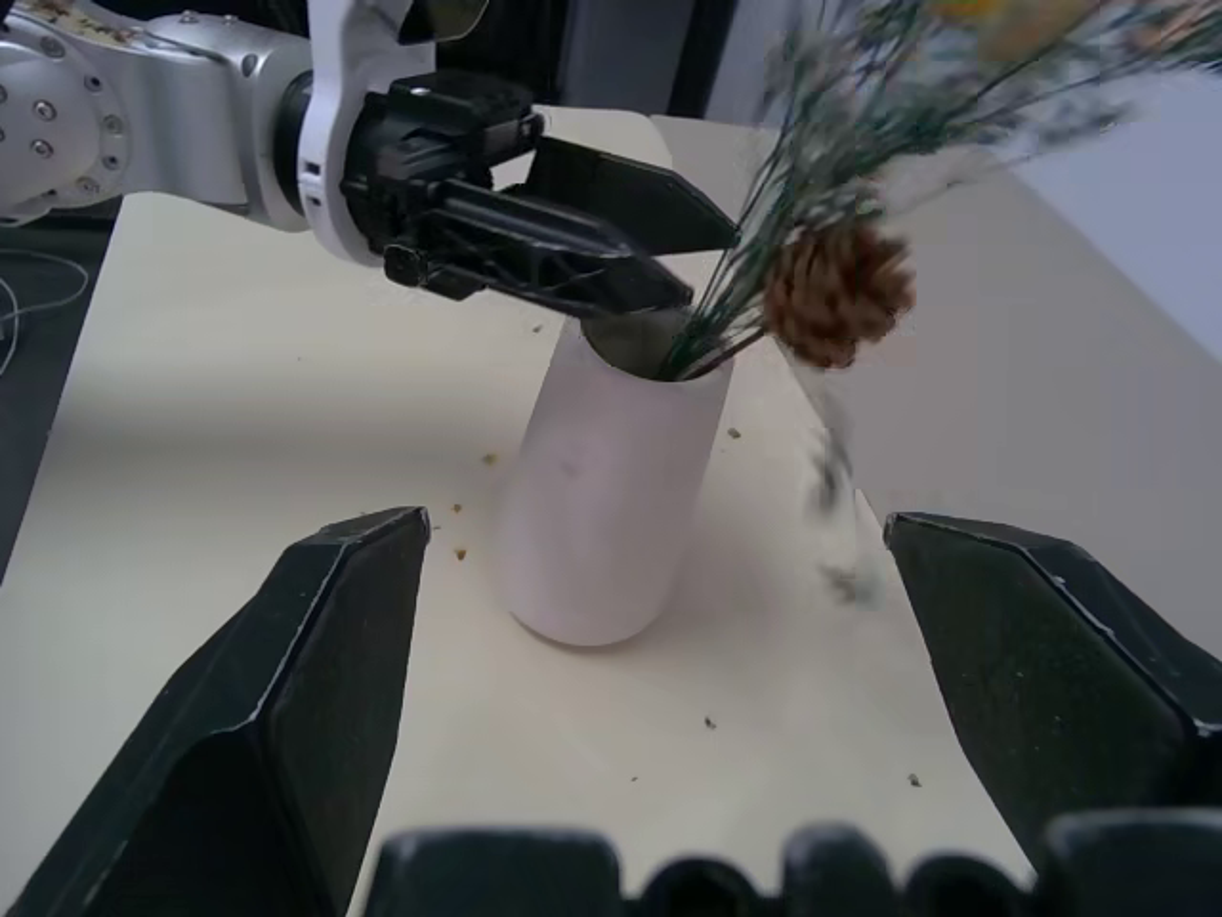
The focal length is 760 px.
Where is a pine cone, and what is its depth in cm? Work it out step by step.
Position in the image: (837, 291)
Edge pixels: (787, 342), (885, 237)
Apparent size = sqrt((885 - 787)^2 + (342 - 237)^2) = 144 px
Physical size: about 3.9 cm
Depth = focal length * physical size / apparent size = 760 * 3.9 / 144 = 20.6 cm
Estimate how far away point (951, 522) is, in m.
0.091
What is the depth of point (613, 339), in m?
0.246
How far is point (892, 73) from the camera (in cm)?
18.7
